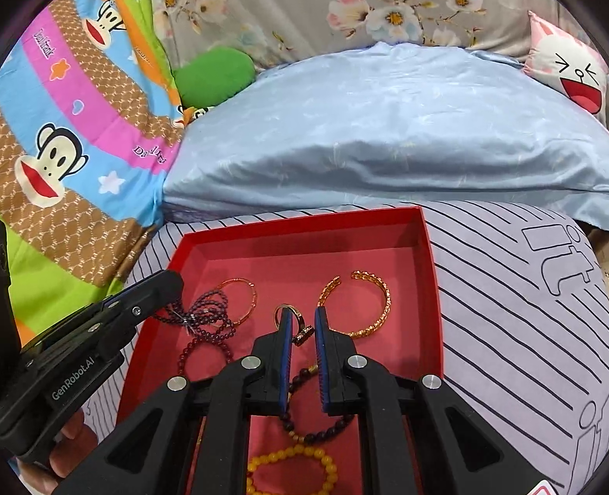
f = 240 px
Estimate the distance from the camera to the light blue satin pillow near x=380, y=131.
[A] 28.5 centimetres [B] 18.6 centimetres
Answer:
A
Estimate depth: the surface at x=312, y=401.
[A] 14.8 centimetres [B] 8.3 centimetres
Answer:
A
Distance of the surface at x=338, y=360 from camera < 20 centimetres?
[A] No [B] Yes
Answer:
B
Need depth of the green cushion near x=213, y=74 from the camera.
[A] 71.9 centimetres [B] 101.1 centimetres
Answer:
A
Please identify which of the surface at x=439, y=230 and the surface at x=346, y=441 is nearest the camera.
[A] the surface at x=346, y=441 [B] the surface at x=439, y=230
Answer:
A
